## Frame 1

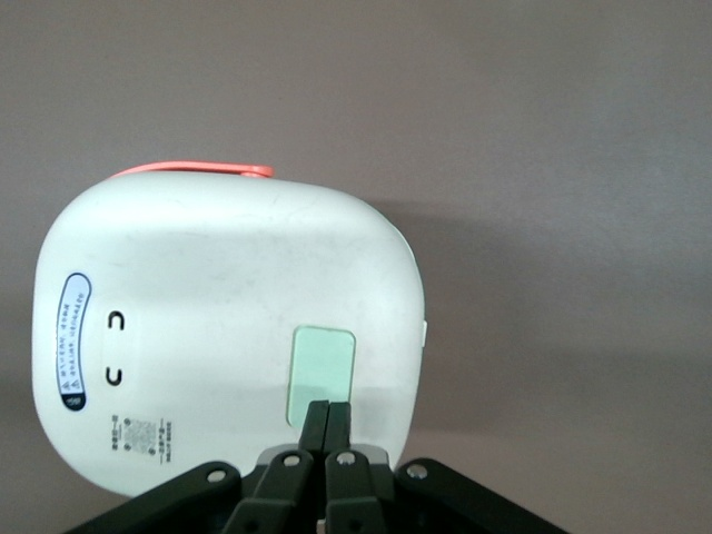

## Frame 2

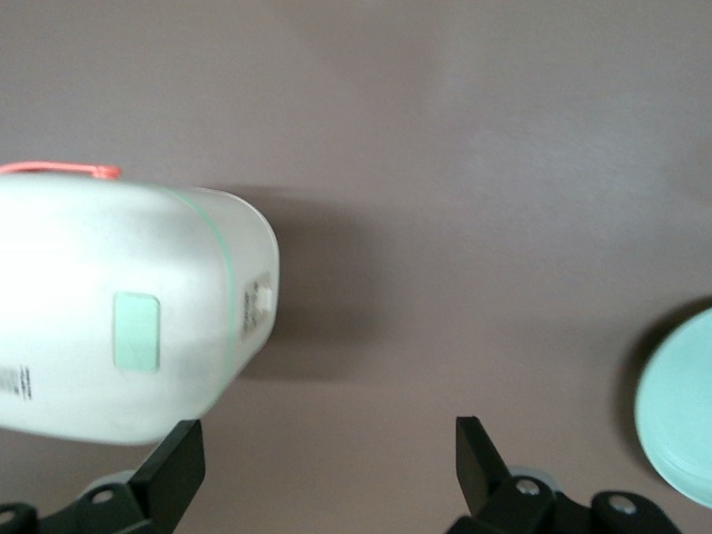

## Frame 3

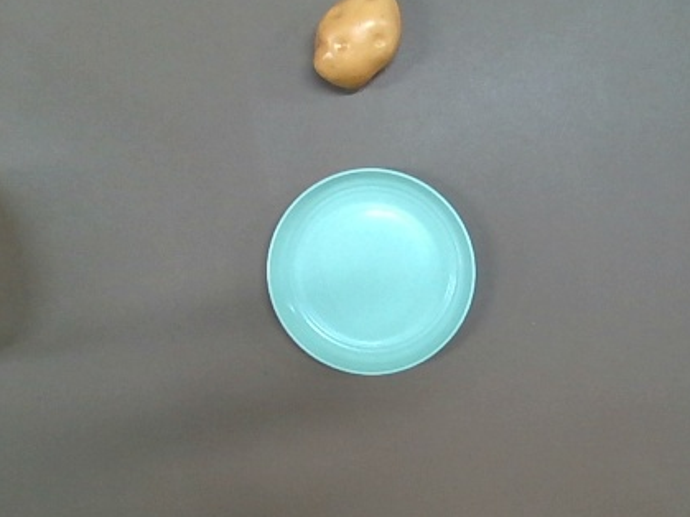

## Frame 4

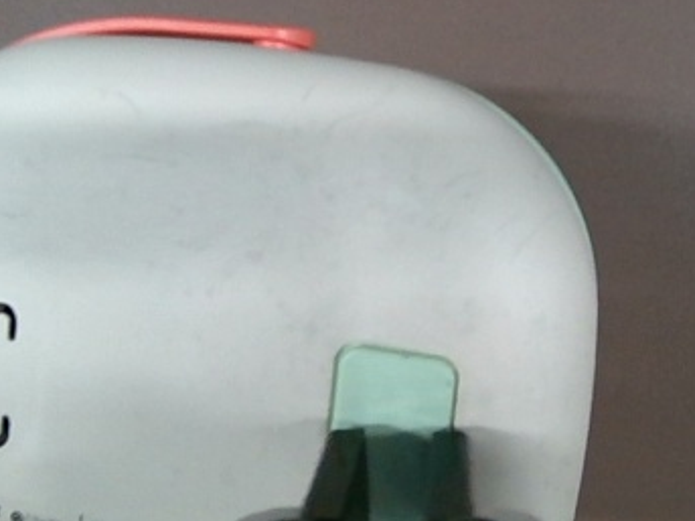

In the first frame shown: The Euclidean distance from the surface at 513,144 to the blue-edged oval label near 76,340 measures 0.31 metres.
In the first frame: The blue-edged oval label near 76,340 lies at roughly 0.19 metres from the camera.
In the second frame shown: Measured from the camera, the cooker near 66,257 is 0.23 metres away.
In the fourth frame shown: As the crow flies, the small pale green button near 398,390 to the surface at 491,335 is 0.02 metres.
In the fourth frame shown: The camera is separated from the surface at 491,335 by 0.17 metres.
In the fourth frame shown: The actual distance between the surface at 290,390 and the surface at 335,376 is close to 0.01 metres.
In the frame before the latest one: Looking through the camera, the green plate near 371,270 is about 0.62 metres away.
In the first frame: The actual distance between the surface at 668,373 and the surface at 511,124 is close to 0.23 metres.
